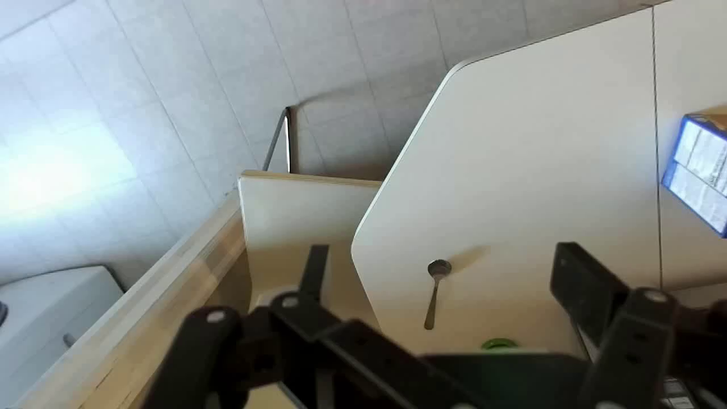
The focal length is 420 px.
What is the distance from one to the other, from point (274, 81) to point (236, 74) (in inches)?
5.14

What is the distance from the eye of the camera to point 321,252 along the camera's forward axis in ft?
0.489

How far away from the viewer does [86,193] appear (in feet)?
5.690

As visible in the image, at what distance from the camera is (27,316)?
1.673 meters

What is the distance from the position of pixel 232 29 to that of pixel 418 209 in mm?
1028

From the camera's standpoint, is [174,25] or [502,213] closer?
[502,213]

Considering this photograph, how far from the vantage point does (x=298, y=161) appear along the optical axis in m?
1.506

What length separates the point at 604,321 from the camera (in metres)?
0.128

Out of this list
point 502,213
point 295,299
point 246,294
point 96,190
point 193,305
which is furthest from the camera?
point 96,190

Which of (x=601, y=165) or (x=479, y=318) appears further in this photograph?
(x=479, y=318)

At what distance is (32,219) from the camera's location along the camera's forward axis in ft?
6.035

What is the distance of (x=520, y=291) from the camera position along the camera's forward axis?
66.6 centimetres

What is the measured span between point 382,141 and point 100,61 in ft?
3.336

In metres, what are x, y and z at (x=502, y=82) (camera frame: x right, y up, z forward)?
(0.172, 0.155, 0.520)

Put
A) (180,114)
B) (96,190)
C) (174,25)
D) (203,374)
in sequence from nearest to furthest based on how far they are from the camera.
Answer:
(203,374), (174,25), (180,114), (96,190)

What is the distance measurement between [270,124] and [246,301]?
64.0 centimetres

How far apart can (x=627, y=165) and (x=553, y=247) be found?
15.1cm

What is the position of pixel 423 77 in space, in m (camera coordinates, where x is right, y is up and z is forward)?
(0.186, 0.403, 1.302)

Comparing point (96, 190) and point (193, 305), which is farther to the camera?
point (96, 190)

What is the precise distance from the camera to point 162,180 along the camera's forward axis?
1.646 meters

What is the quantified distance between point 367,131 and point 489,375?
1.355 m

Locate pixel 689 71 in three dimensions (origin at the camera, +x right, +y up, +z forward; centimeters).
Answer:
(37.3, 15.6, 47.9)

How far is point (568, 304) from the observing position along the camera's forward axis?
14.9 centimetres
